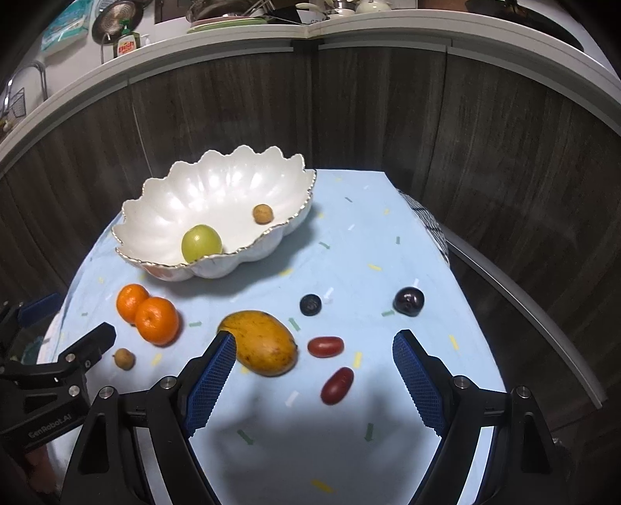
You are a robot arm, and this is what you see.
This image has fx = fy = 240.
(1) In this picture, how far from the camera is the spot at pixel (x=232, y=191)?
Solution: 0.382 meters
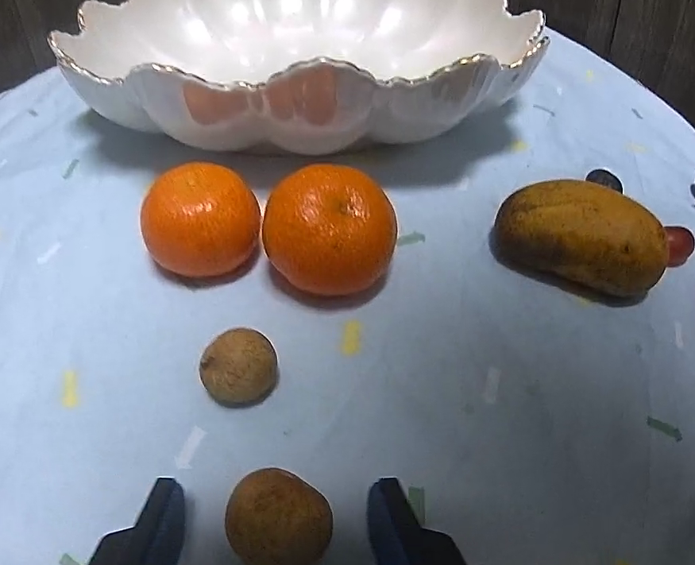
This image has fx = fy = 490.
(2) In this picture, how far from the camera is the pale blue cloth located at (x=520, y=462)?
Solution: 0.133 meters
